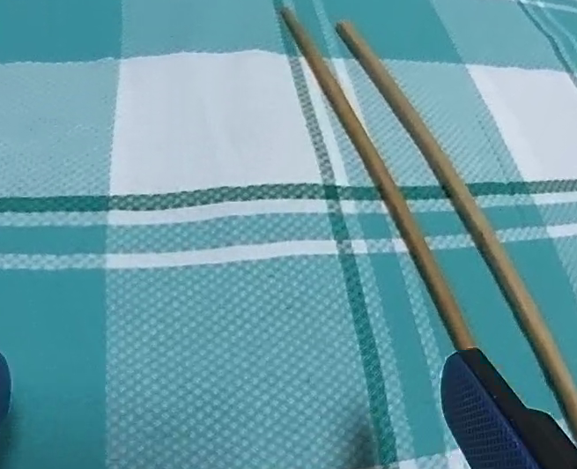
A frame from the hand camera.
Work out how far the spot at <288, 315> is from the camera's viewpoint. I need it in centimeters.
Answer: The camera is 16.7 cm from the spot at <288, 315>.
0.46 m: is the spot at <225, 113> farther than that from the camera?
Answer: no
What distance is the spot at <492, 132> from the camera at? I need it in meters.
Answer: 0.233 m.
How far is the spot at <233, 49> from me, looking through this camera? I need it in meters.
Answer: It's roughly 0.230 m from the lens.
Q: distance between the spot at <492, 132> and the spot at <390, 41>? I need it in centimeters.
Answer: Around 6.8 cm.
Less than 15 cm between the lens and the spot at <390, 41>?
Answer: no
